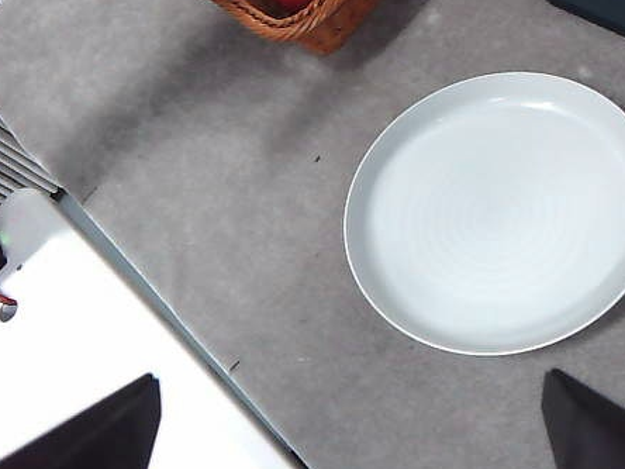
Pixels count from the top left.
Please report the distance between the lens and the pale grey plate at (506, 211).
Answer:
~15.0in
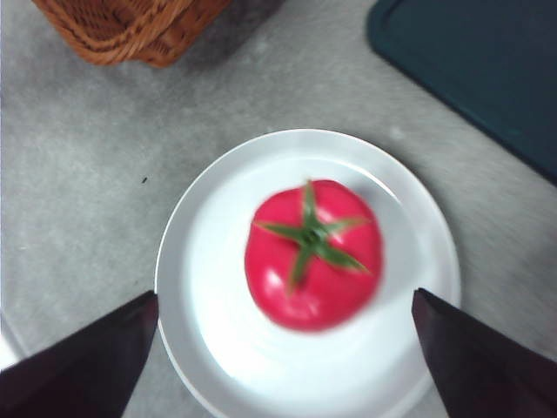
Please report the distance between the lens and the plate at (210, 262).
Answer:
~10.5in
